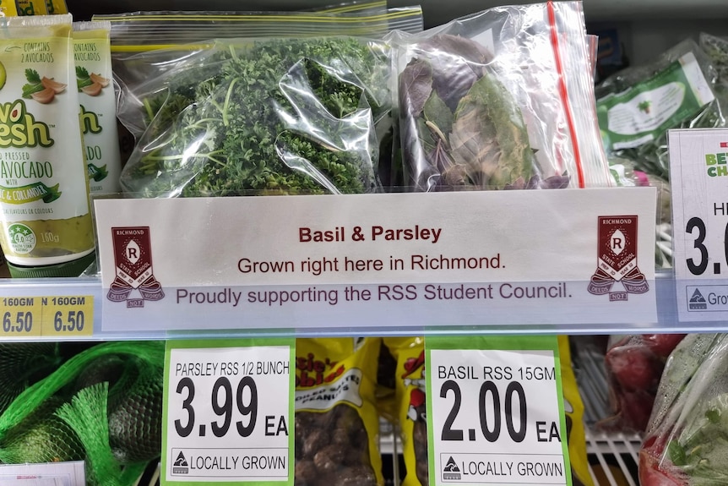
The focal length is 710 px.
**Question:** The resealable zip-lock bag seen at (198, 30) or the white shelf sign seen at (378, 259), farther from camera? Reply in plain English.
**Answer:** From the camera's viewpoint, the farther of the resealable zip-lock bag seen at (198, 30) and the white shelf sign seen at (378, 259) is the resealable zip-lock bag.

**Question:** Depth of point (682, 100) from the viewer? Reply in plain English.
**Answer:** The image puts point (682, 100) at a depth of 54.2 cm.

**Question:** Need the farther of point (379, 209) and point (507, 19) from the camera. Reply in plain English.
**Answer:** From the camera's viewpoint, the farther of point (379, 209) and point (507, 19) is point (507, 19).

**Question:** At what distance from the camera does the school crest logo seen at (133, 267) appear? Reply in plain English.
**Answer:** The depth of the school crest logo seen at (133, 267) is 37.0 cm.

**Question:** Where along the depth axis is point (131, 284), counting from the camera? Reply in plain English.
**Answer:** In camera coordinates, point (131, 284) has a depth of 37.1 cm.

